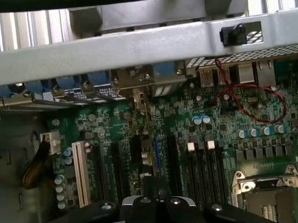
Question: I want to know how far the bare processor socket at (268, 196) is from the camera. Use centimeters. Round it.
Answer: 26 cm

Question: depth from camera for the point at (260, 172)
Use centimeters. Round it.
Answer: 26 cm

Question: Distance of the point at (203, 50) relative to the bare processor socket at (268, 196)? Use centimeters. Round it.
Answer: 22 cm

